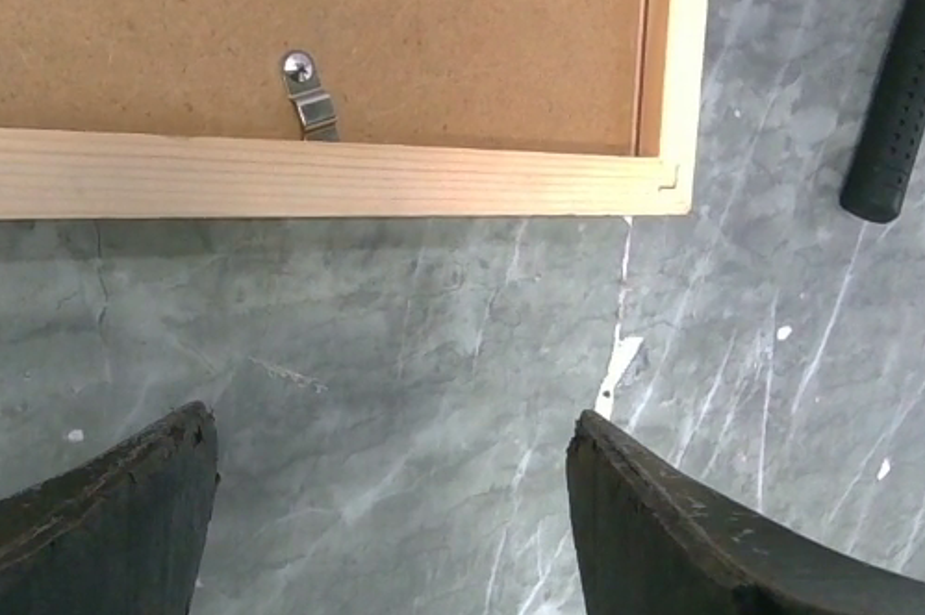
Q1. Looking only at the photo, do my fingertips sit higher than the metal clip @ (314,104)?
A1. no

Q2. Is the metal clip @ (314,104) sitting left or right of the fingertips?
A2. left

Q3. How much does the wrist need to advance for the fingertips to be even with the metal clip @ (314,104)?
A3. 0.056 m

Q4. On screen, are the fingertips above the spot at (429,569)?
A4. yes

